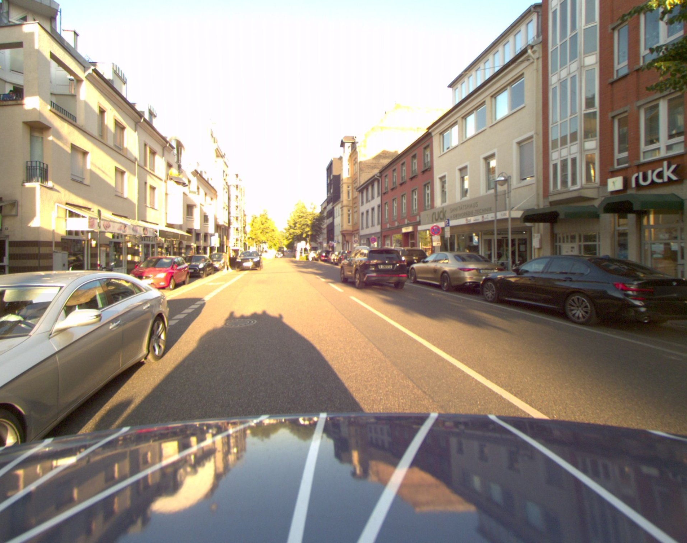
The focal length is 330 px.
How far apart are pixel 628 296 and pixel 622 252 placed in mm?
6603

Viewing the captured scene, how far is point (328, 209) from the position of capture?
69.7 metres

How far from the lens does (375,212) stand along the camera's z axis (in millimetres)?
36885

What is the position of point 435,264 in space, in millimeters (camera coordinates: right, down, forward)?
(3688, -305, 13569)

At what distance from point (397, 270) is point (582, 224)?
22.5ft

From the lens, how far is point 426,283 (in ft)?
46.5

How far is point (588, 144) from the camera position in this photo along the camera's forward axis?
11.3 m

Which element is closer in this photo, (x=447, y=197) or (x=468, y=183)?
(x=468, y=183)

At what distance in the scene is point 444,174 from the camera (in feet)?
70.3

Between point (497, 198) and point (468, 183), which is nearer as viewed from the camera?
point (497, 198)

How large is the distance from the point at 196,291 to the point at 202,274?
648 cm

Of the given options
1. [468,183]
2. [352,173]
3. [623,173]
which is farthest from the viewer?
[352,173]

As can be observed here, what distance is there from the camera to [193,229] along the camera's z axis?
113ft

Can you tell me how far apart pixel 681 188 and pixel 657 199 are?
526 mm

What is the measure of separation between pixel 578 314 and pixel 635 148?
675cm

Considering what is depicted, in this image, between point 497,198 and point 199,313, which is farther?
point 497,198

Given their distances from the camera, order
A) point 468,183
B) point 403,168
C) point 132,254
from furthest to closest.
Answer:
point 403,168 > point 132,254 > point 468,183

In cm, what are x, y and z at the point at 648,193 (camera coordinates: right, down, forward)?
(881, -228, 996)

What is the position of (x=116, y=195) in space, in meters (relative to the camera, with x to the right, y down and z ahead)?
(-13.44, -4.50, 18.32)

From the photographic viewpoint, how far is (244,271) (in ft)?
86.9

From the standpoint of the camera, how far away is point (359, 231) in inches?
1757

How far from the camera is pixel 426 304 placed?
32.8ft

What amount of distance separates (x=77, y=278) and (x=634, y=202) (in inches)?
836
